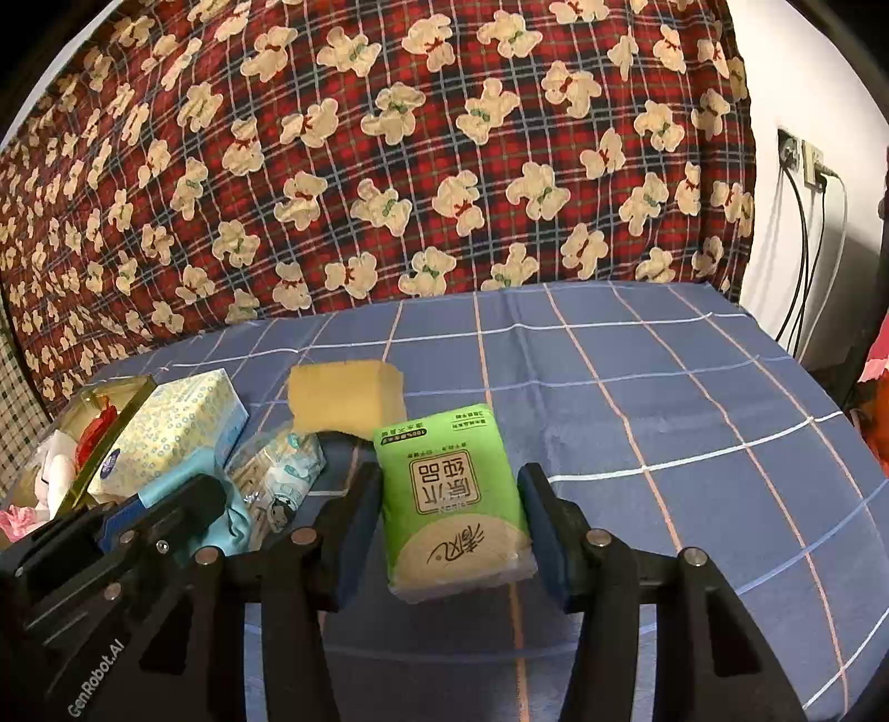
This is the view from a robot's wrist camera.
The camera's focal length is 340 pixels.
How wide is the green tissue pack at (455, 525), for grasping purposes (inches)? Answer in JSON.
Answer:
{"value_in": 1.8}
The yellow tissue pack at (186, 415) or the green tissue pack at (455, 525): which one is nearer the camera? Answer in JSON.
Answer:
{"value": "green tissue pack"}
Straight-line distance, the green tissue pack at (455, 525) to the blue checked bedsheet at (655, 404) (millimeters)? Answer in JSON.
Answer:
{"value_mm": 191}
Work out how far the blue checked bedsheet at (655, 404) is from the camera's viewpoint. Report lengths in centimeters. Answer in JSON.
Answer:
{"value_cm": 21.7}
